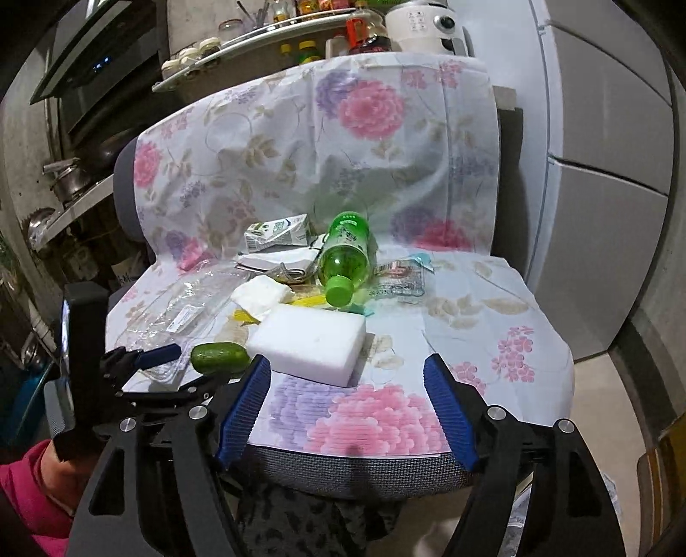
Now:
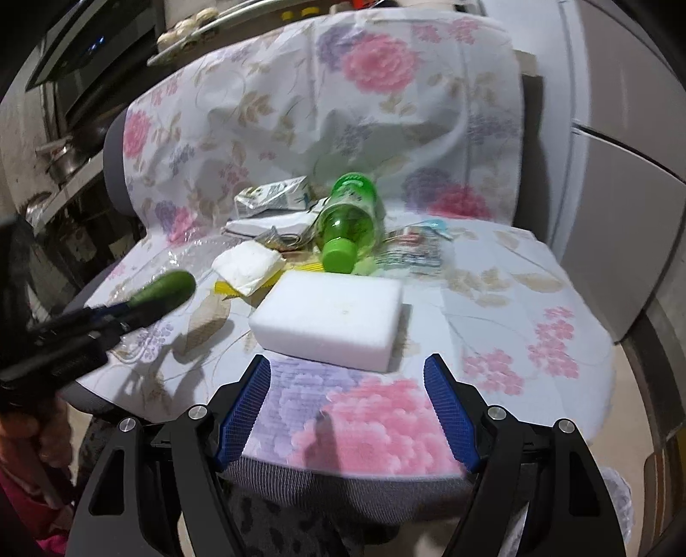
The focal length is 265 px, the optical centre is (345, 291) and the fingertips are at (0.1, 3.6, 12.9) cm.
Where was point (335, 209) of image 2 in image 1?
[334, 250]
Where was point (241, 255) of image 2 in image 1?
[256, 288]
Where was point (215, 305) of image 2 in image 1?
[235, 330]
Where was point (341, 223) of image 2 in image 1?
[339, 261]
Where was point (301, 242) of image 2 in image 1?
[305, 276]
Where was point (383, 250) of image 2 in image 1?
[375, 282]
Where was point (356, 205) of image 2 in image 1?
[352, 245]
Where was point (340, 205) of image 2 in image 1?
[339, 246]
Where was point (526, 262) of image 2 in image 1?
[496, 288]
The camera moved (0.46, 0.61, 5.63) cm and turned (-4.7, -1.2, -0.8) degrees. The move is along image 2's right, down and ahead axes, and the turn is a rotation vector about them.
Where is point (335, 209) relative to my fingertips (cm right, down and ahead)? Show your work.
Match in image 1: (334, 250)
Lens distortion: too large to triangulate
Depth ≈ 26.2 cm
Right of the camera ≈ -1.0 cm
Down from the camera ≈ -8.4 cm
Offset = (right, down, depth) − fingertips = (-1.0, -8.4, 26.2) − (0.1, 3.6, 12.9) = (-1.1, -12.0, 13.3) cm
Would closing now pinch that exact spot? no
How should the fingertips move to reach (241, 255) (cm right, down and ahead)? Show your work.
Match in image 1: (256, 288)
Lens distortion: too large to triangulate
Depth ≈ 25.1 cm
Right of the camera ≈ -10.5 cm
Down from the camera ≈ -3.7 cm
Offset = (right, down, depth) − fingertips = (-10.5, -3.7, 25.1) − (0.1, 3.6, 12.9) = (-10.6, -7.3, 12.2) cm
Would closing now pinch that exact spot? no
